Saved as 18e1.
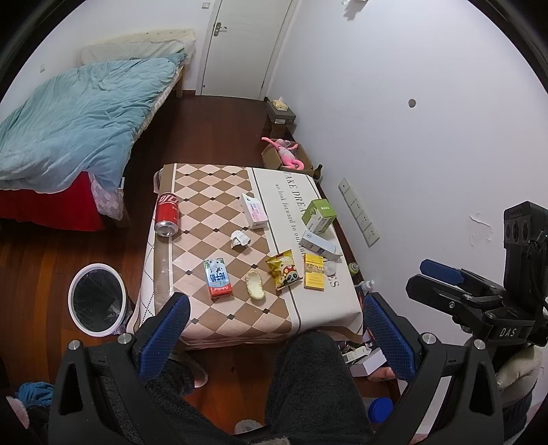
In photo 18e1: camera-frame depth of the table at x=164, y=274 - 44.5 cm
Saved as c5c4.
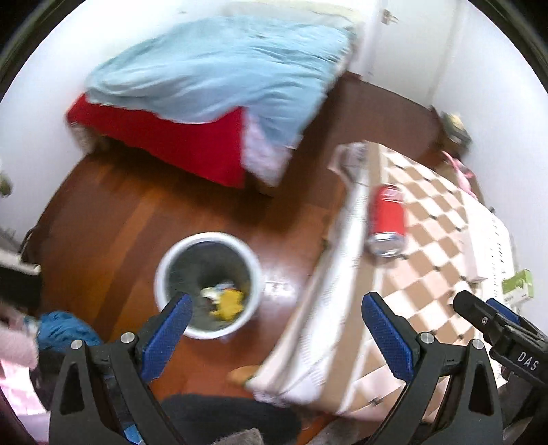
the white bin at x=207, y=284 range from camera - 64.7 cm
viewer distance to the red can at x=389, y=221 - 28.2 cm
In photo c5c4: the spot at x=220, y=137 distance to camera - 61.7 cm
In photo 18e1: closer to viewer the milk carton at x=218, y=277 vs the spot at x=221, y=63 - the milk carton at x=218, y=277
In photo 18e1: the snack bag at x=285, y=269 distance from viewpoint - 49.3 cm
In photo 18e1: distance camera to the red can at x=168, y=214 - 47.4 cm
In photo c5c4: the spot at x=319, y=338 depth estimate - 25.9 cm
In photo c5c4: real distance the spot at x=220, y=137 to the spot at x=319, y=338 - 62.7 cm
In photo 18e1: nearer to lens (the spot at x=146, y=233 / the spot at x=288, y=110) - the spot at x=146, y=233
